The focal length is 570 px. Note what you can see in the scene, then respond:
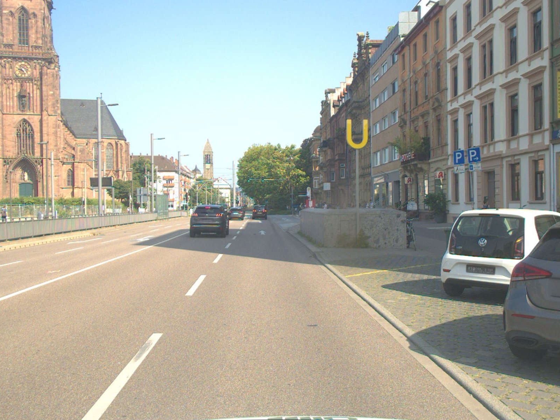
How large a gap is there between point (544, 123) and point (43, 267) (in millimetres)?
22816

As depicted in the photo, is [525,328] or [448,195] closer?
[525,328]

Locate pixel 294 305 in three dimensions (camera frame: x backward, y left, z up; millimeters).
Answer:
(-8901, -221, -1431)

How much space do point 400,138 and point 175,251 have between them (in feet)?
108

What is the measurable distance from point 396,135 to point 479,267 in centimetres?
4730

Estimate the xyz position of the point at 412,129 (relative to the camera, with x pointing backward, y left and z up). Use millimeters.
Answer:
(-49132, -11494, 6680)

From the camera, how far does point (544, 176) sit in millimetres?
27088

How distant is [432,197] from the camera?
133ft

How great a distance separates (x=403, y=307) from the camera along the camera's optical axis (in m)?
8.60

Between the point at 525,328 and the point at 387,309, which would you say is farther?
the point at 387,309

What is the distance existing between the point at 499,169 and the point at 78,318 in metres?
28.2

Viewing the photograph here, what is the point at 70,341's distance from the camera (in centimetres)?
641

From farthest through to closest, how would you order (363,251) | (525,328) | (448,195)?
(448,195) → (363,251) → (525,328)

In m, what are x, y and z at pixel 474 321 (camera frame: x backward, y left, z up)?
(-7.43, -2.56, -1.40)

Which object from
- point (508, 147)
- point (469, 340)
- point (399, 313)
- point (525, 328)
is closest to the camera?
point (525, 328)

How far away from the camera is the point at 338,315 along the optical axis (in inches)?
317

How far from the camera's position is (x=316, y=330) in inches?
276

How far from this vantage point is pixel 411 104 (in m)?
49.1

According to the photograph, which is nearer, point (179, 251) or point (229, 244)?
point (179, 251)

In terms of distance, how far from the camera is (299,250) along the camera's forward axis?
2033 cm

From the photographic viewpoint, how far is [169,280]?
11.8 metres

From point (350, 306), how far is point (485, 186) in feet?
90.6

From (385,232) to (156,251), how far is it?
823 centimetres
